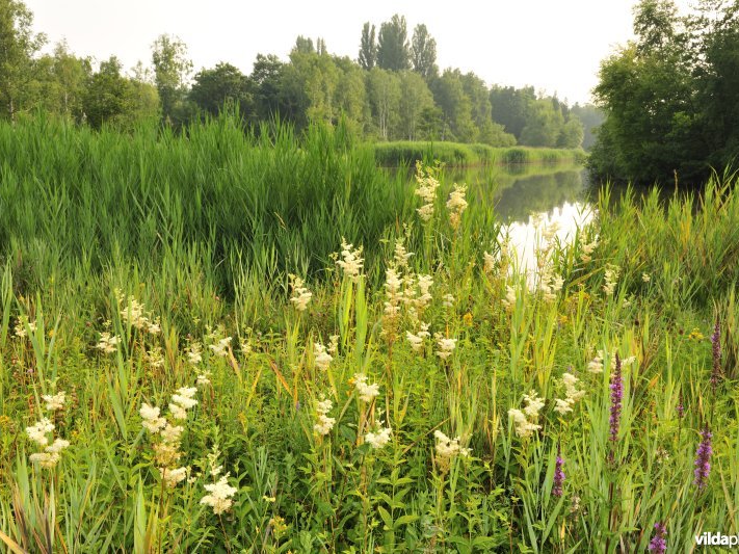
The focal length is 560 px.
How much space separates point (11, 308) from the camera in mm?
4140

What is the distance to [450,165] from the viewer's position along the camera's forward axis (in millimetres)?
39430

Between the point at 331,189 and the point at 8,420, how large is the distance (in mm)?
3823

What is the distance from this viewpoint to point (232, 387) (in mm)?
2654

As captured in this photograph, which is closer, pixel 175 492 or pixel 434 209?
pixel 175 492

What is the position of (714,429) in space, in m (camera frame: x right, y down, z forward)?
(1.42, 0.63, 2.35)

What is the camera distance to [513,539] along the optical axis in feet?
6.09

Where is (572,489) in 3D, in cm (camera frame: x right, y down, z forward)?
(68, 71, 191)

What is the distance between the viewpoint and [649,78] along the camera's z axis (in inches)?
1239

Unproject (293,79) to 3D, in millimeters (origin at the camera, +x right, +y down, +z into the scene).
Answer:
(-8955, -23263, 66210)

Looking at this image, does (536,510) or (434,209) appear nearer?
(536,510)

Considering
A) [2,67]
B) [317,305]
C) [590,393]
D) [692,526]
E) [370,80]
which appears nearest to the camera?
[692,526]

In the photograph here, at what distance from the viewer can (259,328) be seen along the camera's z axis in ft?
13.2

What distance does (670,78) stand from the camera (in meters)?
30.4

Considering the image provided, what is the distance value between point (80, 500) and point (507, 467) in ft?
4.77

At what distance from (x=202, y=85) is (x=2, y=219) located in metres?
59.1

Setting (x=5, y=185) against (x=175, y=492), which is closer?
(x=175, y=492)

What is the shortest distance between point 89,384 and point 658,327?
11.3 feet

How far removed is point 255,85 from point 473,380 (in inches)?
2645

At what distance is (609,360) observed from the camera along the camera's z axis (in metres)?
2.16

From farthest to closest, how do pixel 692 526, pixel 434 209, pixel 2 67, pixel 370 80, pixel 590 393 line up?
pixel 370 80 → pixel 2 67 → pixel 434 209 → pixel 590 393 → pixel 692 526

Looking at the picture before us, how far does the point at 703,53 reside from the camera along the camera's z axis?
29.5 metres

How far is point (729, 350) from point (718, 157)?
91.6 feet
